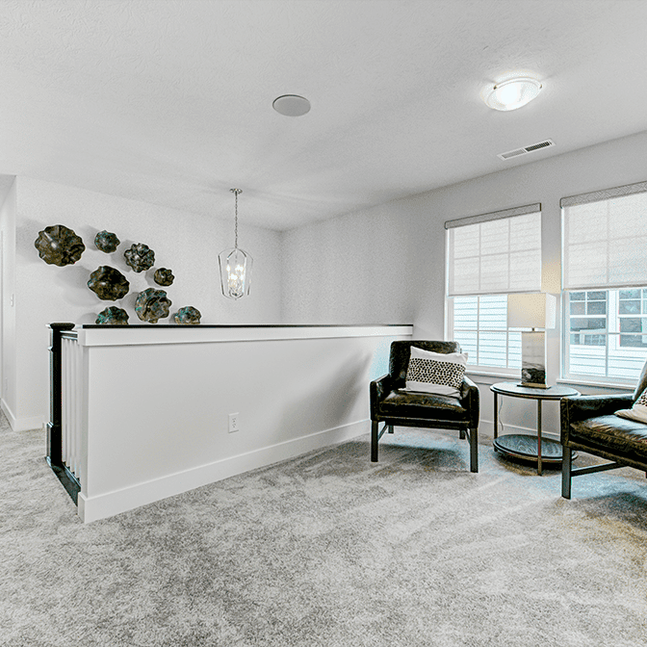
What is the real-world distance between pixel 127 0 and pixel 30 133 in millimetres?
1792

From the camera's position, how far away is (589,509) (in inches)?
87.7

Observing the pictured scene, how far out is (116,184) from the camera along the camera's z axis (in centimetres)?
404

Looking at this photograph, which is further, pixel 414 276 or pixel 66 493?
pixel 414 276

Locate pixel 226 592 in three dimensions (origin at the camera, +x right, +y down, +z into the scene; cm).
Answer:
(-37, 104, 154)

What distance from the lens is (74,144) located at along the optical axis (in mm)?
3146

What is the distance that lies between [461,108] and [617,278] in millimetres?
1786

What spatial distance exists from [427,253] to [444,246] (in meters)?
0.21

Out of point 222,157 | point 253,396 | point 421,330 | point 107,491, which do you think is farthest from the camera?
point 421,330

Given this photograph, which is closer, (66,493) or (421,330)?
(66,493)

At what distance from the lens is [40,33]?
1.93 m

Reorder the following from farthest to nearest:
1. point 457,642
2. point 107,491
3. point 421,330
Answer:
point 421,330, point 107,491, point 457,642

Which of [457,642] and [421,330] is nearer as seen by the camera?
[457,642]

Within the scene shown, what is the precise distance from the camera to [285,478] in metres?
2.65

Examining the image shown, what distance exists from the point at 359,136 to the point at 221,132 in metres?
1.03

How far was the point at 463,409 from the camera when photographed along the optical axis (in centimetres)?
282

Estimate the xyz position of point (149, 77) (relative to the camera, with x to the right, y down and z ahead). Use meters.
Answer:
(-0.99, -1.40, 2.27)

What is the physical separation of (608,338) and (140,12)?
12.1ft

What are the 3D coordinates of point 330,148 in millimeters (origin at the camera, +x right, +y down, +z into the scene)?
(59, -1419, 3240)

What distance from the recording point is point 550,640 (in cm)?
131

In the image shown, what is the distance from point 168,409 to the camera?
2389 millimetres

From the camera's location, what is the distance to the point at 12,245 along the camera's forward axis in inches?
153

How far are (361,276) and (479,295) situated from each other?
1.51 m
